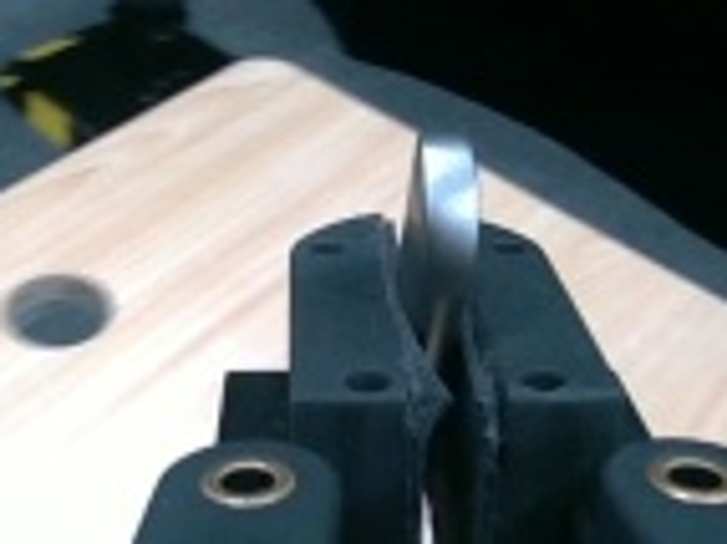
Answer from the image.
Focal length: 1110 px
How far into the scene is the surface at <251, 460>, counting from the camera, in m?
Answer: About 0.078 meters
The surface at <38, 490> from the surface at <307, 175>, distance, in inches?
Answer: About 9.9 inches
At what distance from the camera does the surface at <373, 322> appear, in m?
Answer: About 0.096 meters
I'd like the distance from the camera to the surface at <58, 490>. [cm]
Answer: About 44.5 centimeters
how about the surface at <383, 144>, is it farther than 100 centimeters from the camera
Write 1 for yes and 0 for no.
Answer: 0
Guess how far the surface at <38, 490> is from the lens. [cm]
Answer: About 44.4 centimeters
